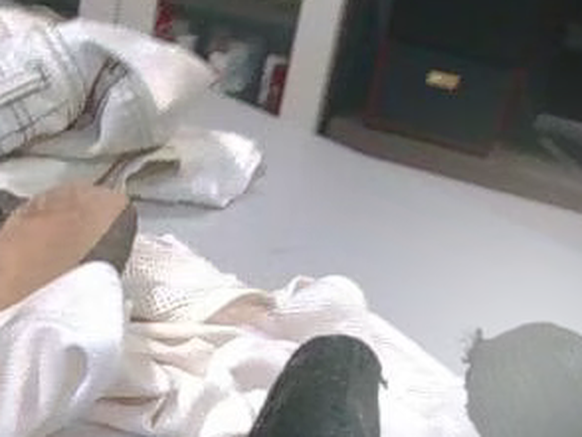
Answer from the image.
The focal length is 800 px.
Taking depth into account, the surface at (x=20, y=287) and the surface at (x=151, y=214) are 10.5 in apart.
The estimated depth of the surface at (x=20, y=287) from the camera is 10.8 in.
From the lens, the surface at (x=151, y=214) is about 21.2 in away.
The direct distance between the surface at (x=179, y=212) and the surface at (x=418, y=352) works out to 8.2 in.
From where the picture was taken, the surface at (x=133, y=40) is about 20.2 in away.
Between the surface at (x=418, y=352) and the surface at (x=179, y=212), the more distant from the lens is the surface at (x=179, y=212).
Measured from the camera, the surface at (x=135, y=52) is 19.7 in away.
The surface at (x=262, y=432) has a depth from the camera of 3.0 in.
